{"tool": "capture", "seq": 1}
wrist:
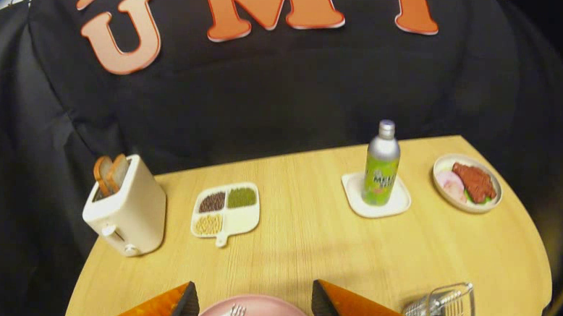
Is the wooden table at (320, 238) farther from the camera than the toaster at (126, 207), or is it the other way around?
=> The wooden table
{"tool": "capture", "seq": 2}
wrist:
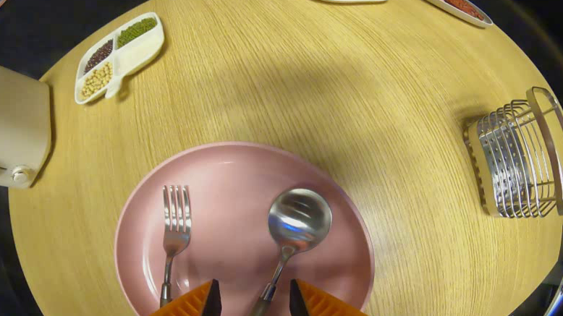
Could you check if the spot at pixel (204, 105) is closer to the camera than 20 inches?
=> Yes
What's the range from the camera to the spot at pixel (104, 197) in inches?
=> Roughly 8.1 inches
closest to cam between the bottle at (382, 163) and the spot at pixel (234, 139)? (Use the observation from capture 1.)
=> The bottle at (382, 163)
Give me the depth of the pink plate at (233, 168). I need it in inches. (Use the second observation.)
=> Roughly 7.3 inches
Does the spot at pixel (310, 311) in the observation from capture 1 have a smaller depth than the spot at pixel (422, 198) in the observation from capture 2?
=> No
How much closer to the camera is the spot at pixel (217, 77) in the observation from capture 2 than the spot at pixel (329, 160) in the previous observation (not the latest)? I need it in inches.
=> 16.1 inches
